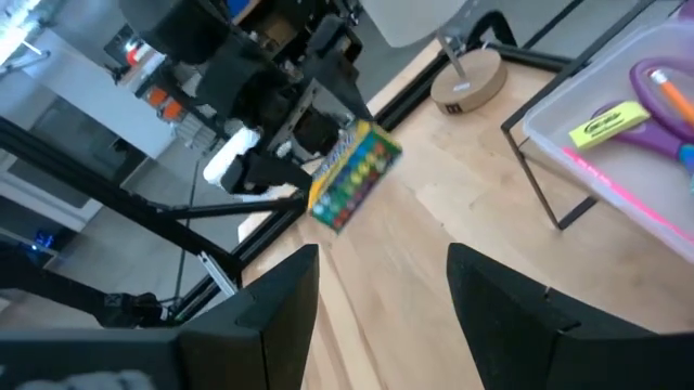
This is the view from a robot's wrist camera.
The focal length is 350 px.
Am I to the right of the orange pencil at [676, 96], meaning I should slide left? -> no
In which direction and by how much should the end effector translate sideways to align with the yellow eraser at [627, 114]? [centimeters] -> 20.0 cm right
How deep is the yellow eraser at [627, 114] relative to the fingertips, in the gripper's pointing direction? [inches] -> 6.8 in
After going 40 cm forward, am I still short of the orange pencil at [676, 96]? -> no
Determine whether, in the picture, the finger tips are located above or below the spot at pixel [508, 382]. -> above
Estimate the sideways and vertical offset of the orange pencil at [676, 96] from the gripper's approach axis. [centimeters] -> 22.3 cm right, 3.6 cm up
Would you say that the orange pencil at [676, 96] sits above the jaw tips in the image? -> yes
